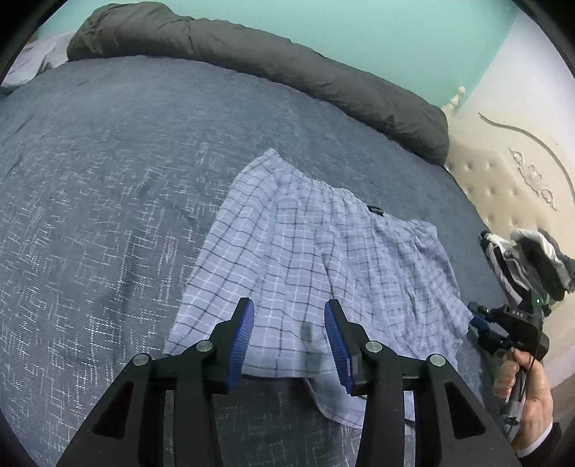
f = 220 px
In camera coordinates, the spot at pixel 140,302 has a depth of 0.12 meters.
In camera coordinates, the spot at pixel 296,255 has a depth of 0.19 meters.
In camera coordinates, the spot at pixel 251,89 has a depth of 0.47 meters.
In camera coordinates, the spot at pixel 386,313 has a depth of 0.20 meters.
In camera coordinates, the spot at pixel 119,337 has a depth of 0.10 meters.
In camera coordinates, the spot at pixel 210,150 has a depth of 0.24 meters.
